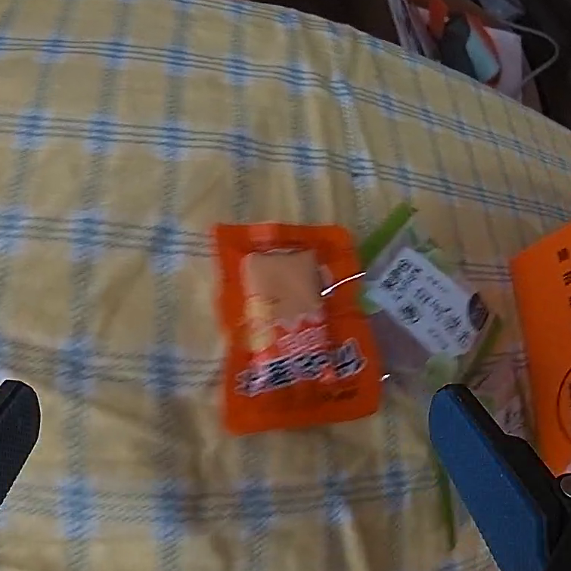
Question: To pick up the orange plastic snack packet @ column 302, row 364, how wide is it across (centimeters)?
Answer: 5.3 cm

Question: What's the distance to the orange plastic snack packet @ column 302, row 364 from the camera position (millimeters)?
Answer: 157 mm

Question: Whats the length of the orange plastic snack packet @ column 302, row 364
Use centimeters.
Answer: 7.6 cm

